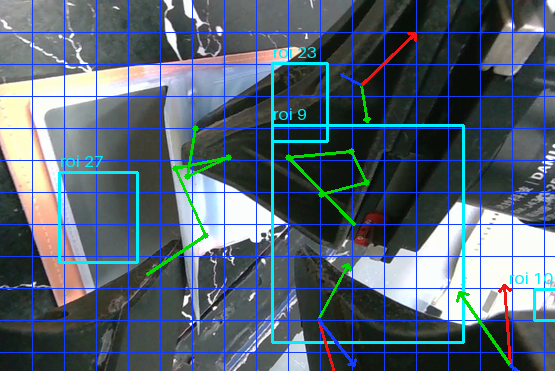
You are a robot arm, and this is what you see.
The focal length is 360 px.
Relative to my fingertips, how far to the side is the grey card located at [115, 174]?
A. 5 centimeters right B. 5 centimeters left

B. 5 centimeters left

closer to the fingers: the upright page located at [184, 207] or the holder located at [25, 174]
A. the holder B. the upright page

B. the upright page

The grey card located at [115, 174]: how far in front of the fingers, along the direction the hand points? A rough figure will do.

3 centimeters

